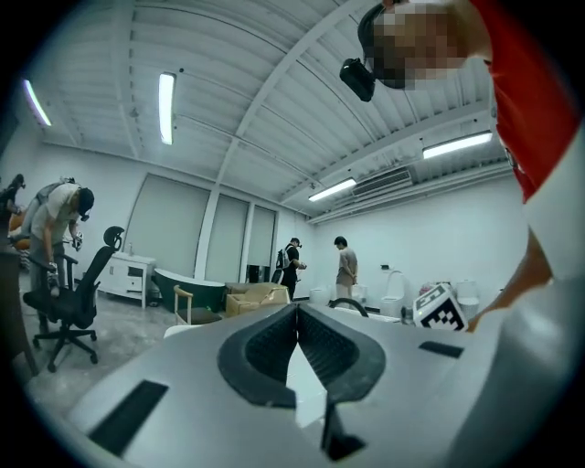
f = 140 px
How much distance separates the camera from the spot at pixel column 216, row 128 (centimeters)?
About 149.9 cm
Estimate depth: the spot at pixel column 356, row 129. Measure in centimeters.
About 163.0 cm
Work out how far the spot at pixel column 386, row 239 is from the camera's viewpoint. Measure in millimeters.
About 2873 mm
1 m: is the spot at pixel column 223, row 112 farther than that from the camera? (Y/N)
Y
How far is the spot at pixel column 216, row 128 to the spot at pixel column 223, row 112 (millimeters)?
About 251 mm
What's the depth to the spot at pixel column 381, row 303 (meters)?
About 2.092 m
